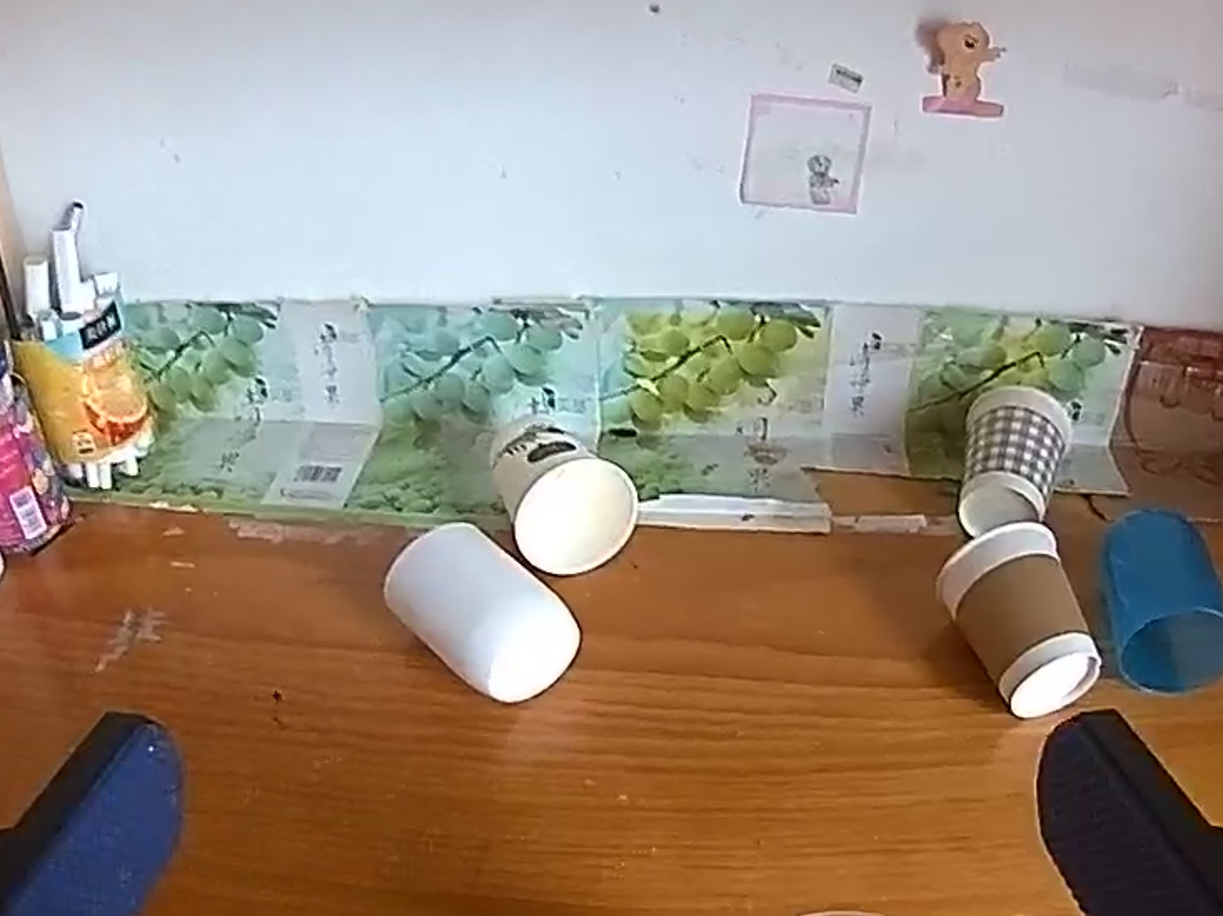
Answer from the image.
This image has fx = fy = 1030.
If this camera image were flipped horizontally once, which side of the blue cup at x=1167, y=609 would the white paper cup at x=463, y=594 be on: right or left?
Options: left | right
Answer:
right
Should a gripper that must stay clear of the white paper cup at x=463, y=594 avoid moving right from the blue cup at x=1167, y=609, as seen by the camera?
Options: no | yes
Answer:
no
